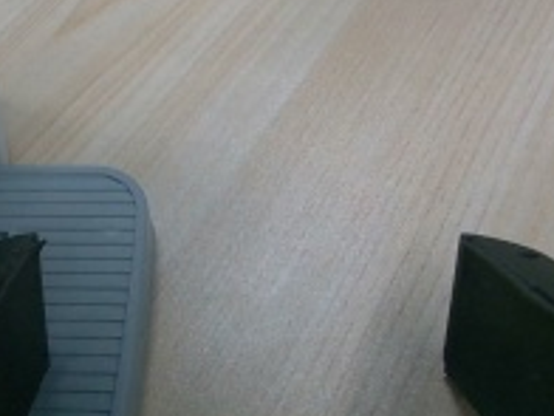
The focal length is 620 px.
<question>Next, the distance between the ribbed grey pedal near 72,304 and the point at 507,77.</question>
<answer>111 mm</answer>
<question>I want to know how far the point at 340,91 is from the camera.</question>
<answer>151 mm</answer>
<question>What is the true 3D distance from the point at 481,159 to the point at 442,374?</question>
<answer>50 mm</answer>
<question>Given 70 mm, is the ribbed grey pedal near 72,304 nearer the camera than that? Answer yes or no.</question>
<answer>no</answer>
